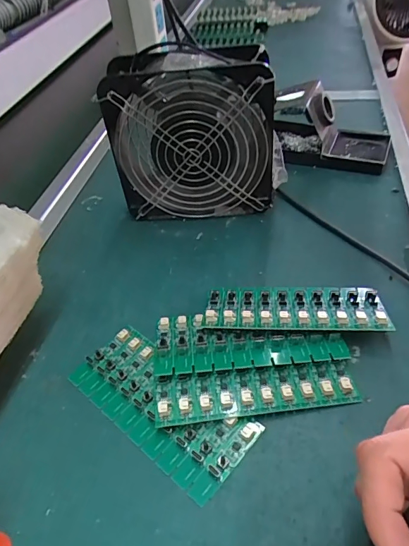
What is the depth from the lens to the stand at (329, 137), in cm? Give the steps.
Edge pixels: (279, 135), (389, 135)
True size across the view ≈ 13.0 cm
Size in pixels = 389 − 279 = 110 px
Focal length ≈ 410 px
Depth = focal length × true size / size in pixels = 410 × 13.0 / 110 = 48.5 cm
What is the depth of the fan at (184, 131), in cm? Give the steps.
Edge pixels: (97, 99), (274, 99)
True size across the view ≈ 17.4 cm
Size in pixels = 274 − 97 = 177 px
Depth = focal length × true size / size in pixels = 410 × 17.4 / 177 = 40.3 cm
